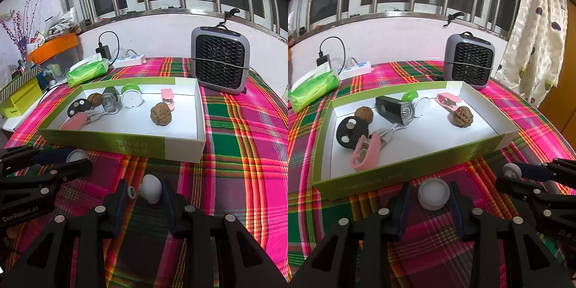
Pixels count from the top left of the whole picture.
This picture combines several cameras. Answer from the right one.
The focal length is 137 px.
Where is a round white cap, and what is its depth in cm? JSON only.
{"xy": [434, 194], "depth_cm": 11.1}
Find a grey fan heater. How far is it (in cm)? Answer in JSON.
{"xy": [468, 59], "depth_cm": 23.8}
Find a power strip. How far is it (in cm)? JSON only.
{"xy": [357, 68], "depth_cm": 30.2}
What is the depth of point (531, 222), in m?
0.108
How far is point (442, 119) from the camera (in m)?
0.201
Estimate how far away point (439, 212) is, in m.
0.116
